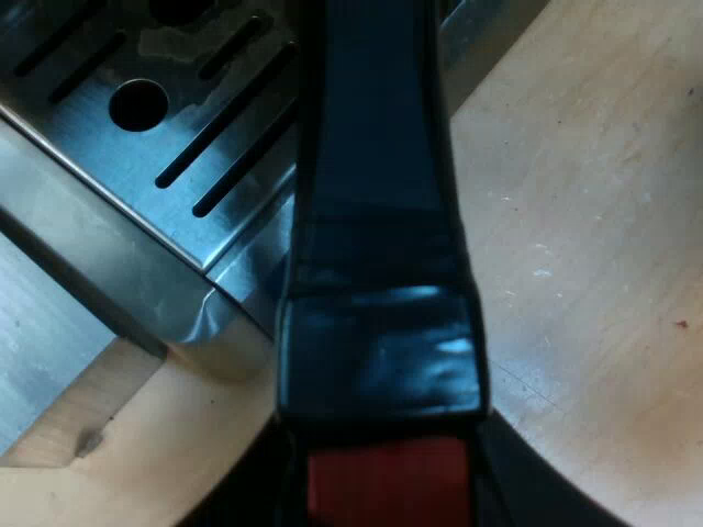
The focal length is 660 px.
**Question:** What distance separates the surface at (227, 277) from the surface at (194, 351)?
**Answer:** approx 1.1 inches

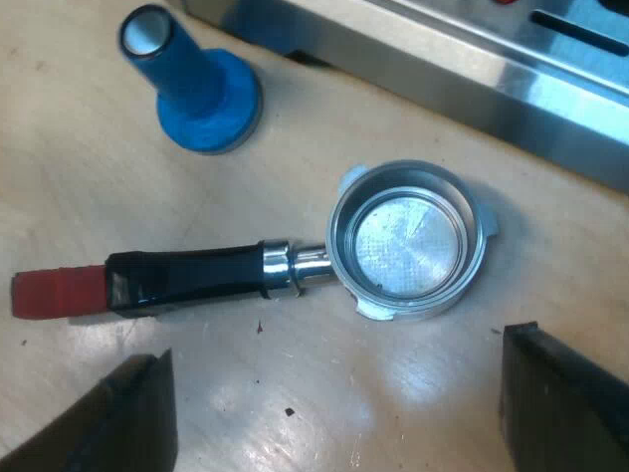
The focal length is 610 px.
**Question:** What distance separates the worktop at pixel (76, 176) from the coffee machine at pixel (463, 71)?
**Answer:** approx 7.9 inches

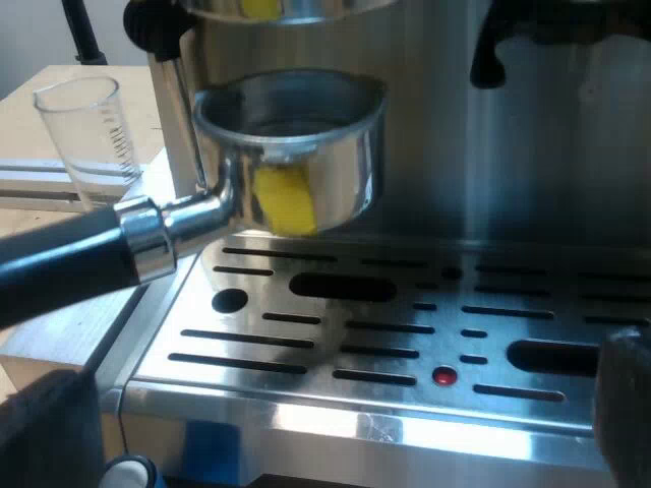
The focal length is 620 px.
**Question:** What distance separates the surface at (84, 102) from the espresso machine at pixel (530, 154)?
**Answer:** approx 11.7 inches

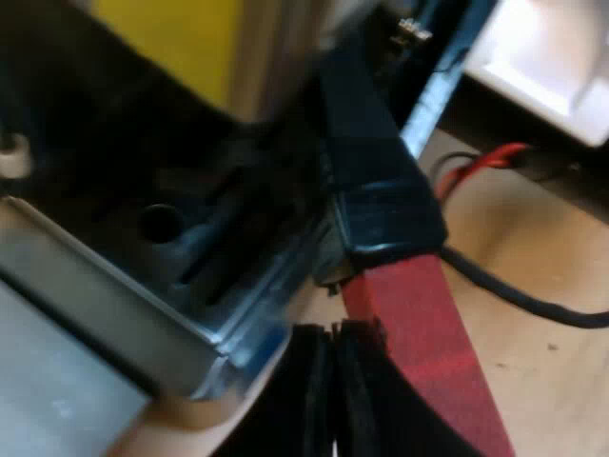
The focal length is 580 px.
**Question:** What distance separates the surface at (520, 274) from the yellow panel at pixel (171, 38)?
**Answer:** approx 12.8 inches

